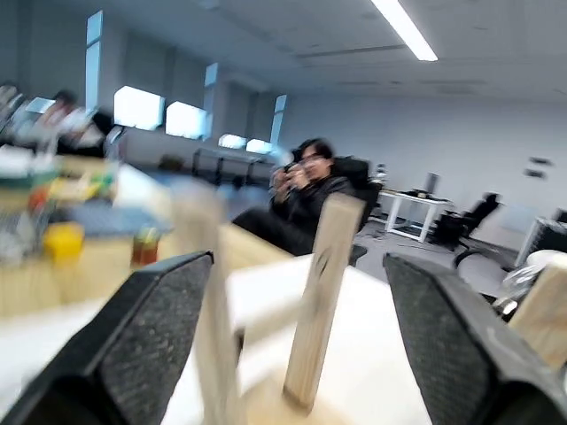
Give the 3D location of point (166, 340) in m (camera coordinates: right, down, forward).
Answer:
(-0.032, 0.028, 0.069)

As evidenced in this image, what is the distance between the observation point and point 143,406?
60 mm

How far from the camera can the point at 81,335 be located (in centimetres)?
5.3

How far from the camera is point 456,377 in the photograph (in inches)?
2.26

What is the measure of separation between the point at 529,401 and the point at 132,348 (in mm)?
75

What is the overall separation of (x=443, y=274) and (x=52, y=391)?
8.4 cm

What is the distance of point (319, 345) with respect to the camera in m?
0.263

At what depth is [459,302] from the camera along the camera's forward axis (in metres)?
0.060

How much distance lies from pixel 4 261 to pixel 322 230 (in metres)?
0.596

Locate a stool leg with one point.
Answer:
[323,302]

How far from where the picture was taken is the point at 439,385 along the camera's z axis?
0.207ft

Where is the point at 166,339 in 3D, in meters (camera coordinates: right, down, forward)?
(-0.032, 0.027, 0.069)

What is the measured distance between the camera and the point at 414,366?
75 mm

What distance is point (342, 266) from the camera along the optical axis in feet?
0.745

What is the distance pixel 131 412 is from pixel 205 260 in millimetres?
47
